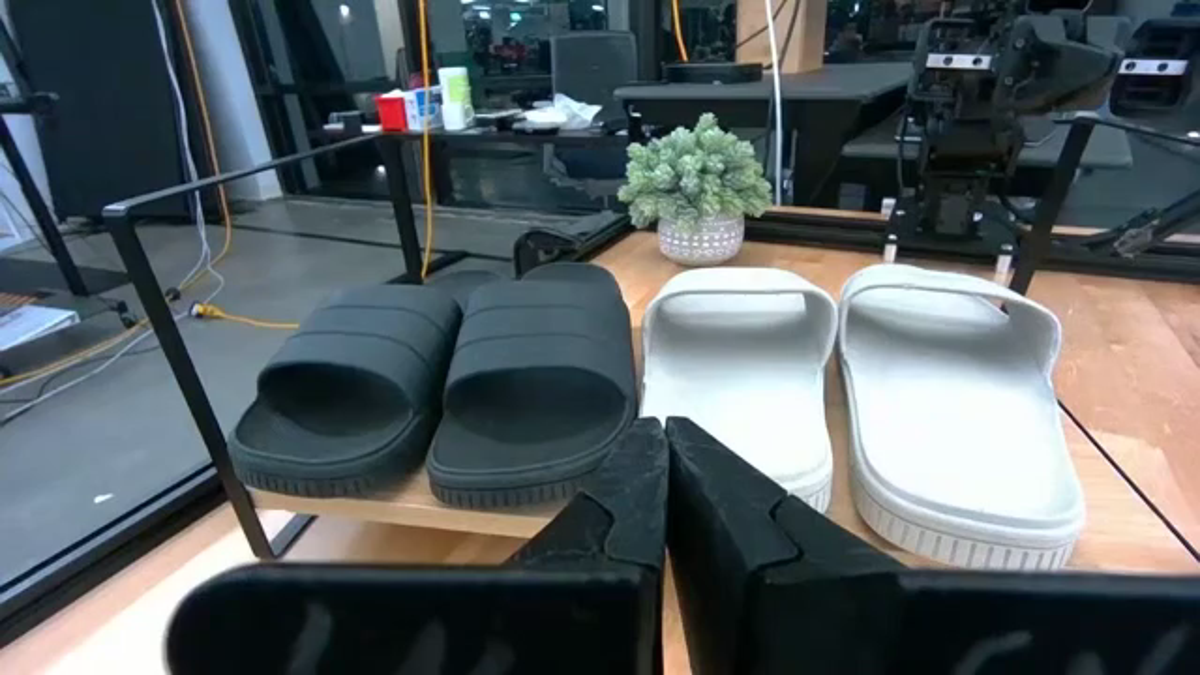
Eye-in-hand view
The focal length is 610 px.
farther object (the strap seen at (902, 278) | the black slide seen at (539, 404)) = strap
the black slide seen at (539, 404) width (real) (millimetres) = 88
